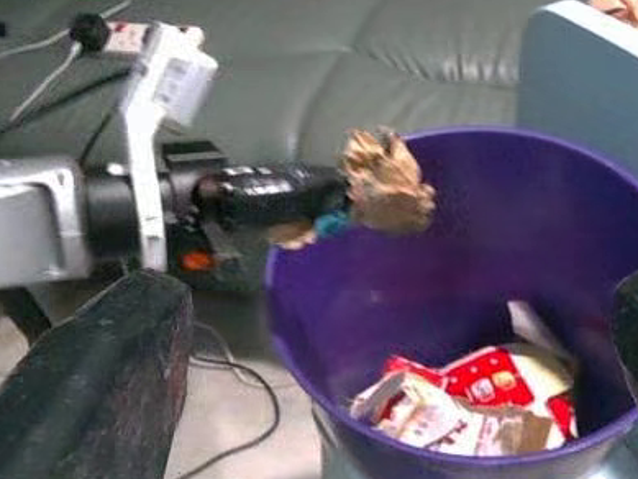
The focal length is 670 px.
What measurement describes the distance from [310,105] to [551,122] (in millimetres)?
348

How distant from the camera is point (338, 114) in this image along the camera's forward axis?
81.9 centimetres

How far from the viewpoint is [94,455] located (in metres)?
0.066

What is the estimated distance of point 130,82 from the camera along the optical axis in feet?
1.030

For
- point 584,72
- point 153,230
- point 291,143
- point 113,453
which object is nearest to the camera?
point 113,453

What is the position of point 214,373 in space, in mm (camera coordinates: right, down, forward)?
(-166, 211, 1061)

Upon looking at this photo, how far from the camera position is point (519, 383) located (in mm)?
577

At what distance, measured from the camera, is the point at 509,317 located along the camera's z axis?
24.01 inches

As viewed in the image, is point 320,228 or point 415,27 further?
point 415,27

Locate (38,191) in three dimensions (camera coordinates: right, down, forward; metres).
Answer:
(-0.122, -0.021, 0.299)

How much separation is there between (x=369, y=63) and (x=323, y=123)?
0.425 ft

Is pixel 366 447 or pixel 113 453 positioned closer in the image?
pixel 113 453

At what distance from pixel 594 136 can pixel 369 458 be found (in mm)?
320

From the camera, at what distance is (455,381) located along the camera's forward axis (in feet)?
1.994

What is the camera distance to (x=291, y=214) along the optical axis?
337 millimetres

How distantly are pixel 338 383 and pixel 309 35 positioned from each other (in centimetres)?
57.0

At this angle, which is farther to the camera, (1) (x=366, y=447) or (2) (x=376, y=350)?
(2) (x=376, y=350)

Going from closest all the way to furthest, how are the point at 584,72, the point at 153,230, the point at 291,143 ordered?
the point at 153,230 < the point at 584,72 < the point at 291,143

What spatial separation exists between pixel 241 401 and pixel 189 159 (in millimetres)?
750

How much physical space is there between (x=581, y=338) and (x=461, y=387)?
11.7 cm

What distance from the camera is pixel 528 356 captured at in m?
0.591

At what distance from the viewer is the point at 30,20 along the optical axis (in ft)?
3.559

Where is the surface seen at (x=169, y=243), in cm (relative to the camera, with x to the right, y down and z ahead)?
(-7.3, 0.2, 33.3)
